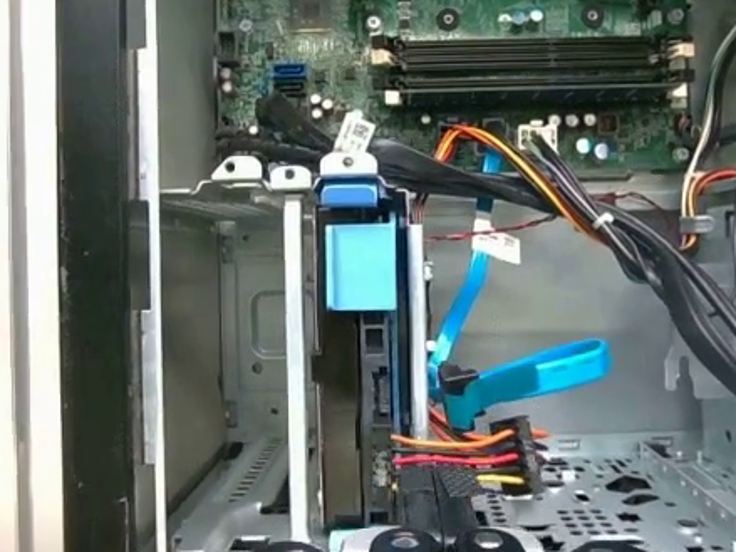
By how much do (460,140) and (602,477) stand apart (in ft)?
0.574

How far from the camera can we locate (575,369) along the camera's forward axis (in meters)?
0.215

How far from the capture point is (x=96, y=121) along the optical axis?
7.39 inches

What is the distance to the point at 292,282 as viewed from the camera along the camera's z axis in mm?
206

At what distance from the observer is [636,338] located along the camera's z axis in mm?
355

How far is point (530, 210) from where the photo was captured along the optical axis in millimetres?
296

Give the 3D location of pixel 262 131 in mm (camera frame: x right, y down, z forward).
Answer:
(-52, -71, 324)

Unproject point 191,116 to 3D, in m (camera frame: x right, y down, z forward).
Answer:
(-0.079, -0.072, 0.299)

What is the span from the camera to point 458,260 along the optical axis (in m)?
0.355

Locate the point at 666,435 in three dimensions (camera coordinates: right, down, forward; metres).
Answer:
(0.160, 0.085, 0.354)

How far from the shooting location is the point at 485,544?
0.116 meters

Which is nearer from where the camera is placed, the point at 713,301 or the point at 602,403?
the point at 713,301

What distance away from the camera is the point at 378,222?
0.213 metres

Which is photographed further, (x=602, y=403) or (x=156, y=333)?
(x=602, y=403)

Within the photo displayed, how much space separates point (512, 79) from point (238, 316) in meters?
0.188

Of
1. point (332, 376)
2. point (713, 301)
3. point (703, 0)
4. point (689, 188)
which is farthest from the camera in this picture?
point (703, 0)

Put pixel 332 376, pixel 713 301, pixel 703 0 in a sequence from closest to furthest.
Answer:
pixel 332 376, pixel 713 301, pixel 703 0

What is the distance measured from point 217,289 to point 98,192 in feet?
0.547

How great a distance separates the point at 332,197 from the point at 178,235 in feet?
0.386

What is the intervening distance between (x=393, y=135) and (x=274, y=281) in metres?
0.100

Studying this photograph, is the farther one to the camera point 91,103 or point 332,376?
point 332,376

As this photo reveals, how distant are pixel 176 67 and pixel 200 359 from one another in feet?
0.429

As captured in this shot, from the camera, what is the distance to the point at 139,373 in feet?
0.640
